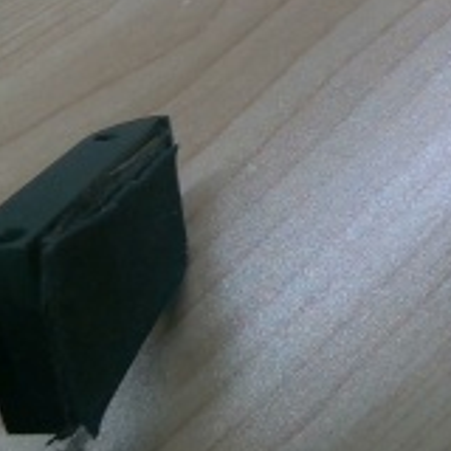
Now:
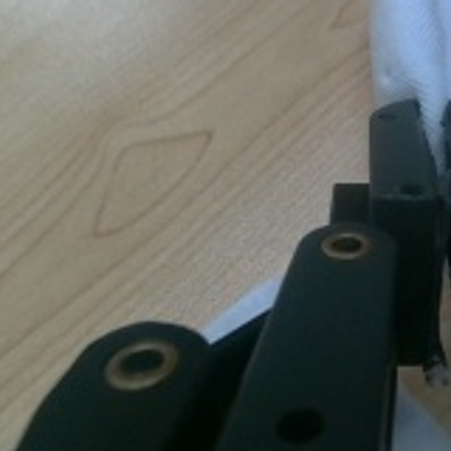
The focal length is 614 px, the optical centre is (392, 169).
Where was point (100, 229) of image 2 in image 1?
out of view
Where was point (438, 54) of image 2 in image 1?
out of view
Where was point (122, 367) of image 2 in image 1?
on the gripper
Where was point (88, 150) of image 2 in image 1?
out of view
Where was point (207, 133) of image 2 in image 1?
out of view
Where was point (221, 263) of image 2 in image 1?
out of view
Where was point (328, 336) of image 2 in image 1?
on the gripper
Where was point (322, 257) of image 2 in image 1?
on the gripper
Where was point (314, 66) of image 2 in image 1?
out of view
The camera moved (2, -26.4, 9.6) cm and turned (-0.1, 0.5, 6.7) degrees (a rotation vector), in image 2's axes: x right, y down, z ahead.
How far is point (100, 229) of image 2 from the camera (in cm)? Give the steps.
Same point in image 1: out of view, so can't triangulate
Depth ~ 12.5 cm
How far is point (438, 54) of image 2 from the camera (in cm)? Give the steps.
Same point in image 1: out of view, so can't triangulate
Depth ~ 12.6 cm
